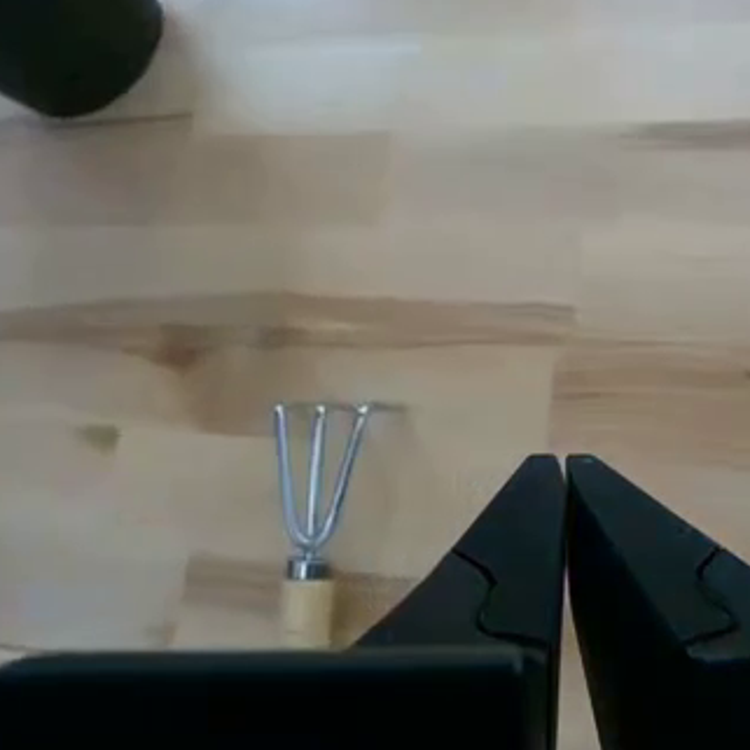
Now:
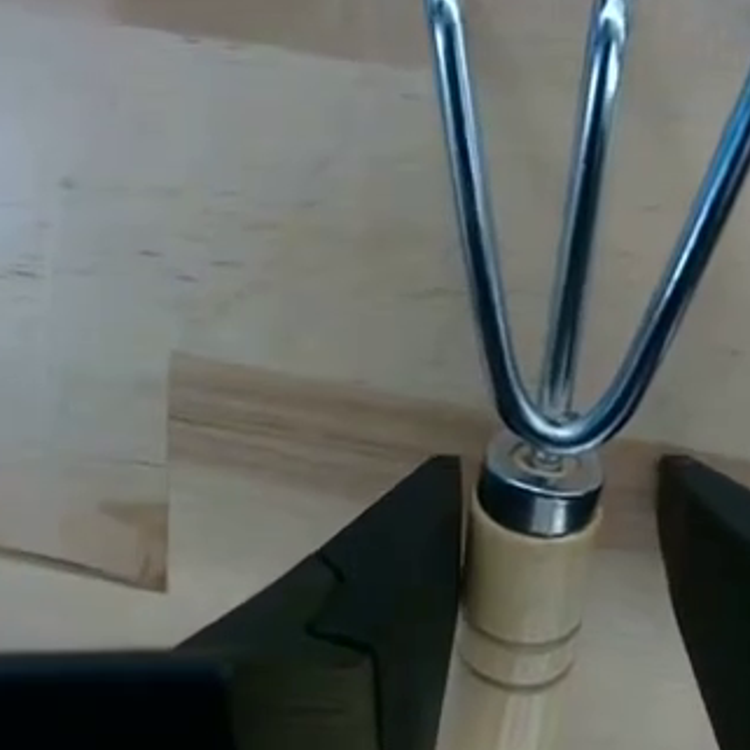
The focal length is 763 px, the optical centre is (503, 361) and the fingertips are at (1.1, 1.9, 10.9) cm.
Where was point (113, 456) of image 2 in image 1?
[157, 599]
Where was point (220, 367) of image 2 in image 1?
[208, 557]
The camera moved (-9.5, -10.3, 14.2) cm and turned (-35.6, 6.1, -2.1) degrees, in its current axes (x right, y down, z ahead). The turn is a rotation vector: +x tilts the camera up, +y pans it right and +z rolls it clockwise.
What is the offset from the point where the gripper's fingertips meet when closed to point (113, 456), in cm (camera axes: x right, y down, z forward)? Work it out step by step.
Same point in image 1: (157, 599)
Lens distortion: small
Without the rotation = (157, 599) rotated by (35.6, -6.1, 2.1) degrees = (48, 92)
Parallax in y = 92 - 456 = -364 px
Pixels from centre = 92 - 361 = -269 px
Depth = (focal length * move down - pixels from centre * move ahead) / parallax = (763 * (-10.3) - (-269) * 14.2) / (-364) = (-7858.9 - (-3819.8)) / (-364) = -4039.1 / (-364) = 11.1 cm
Right of the camera = (x - centre x) * depth / focal length = (113 - 503) * 11.1 / 763 = -5.7 cm
Down from the camera = (y - centre y) * depth / focal length = (456 - 361) * 11.1 / 763 = 1.4 cm
From the fingertips = (right, down, depth) - fingertips = (-5.7, 1.4, 11.1) - (1.1, 1.9, 10.9) = (-6.8, -0.5, 0.2) cm
Would closing now pinch that exact spot? no
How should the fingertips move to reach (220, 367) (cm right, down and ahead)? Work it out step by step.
Same point in image 1: (208, 557)
Lens distortion: small
Without the rotation = (208, 557) rotated by (35.6, -6.1, 2.1) degrees = (94, 48)
Parallax in y = 48 - 367 = -319 px
Pixels from centre = 48 - 361 = -313 px
Depth = (focal length * move down - pixels from centre * move ahead) / parallax = (763 * (-10.3) - (-313) * 14.2) / (-319) = (-7858.9 - (-4444.6)) / (-319) = -3414.3 / (-319) = 10.7 cm
Right of the camera = (x - centre x) * depth / focal length = (220 - 503) * 10.7 / 763 = -4.0 cm
Down from the camera = (y - centre y) * depth / focal length = (367 - 361) * 10.7 / 763 = 0.1 cm
From the fingertips = (right, down, depth) - fingertips = (-4.0, 0.1, 10.7) - (1.1, 1.9, 10.9) = (-5.1, -1.8, -0.2) cm
Would closing now pinch that exact spot? no
